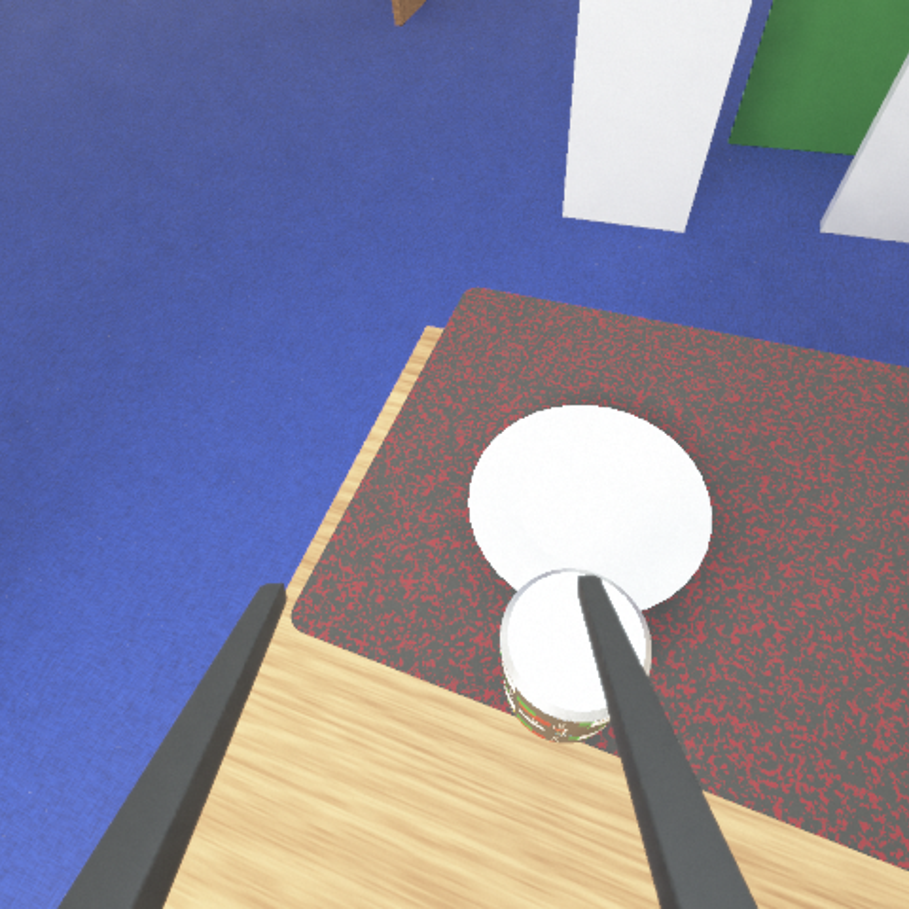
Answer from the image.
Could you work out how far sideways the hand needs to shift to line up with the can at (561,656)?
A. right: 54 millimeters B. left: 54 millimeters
A

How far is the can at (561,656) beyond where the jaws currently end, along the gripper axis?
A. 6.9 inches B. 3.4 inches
B

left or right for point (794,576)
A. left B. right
B

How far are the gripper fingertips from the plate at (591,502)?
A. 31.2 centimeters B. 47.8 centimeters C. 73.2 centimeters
A

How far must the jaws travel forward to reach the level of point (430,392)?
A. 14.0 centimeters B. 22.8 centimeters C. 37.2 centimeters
C

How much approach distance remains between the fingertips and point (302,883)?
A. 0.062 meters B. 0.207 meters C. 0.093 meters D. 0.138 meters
A

